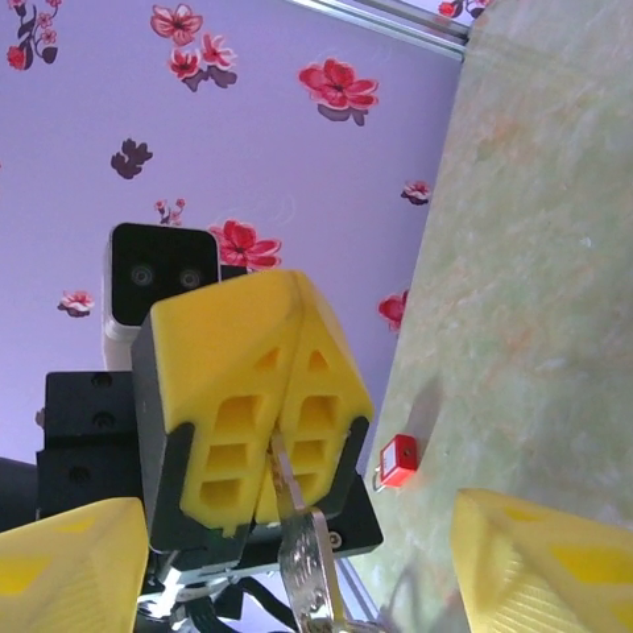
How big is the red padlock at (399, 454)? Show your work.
Real size ≈ 5.5 cm
Edges: (390, 485), (406, 435)
Size in pixels = sqrt((406 - 390)^2 + (485 - 435)^2) = 52 px
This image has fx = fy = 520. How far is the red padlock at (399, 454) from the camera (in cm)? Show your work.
Depth = focal length * real size / size in pixels = 520 * 5.5 / 52 = 55.0 cm
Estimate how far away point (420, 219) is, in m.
0.758
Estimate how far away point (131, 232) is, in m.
0.189
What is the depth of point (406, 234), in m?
0.755
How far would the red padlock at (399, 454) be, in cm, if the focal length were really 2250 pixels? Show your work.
Depth = focal length * real size / size in pixels = 2250 * 5.5 / 52 = 238.0 cm
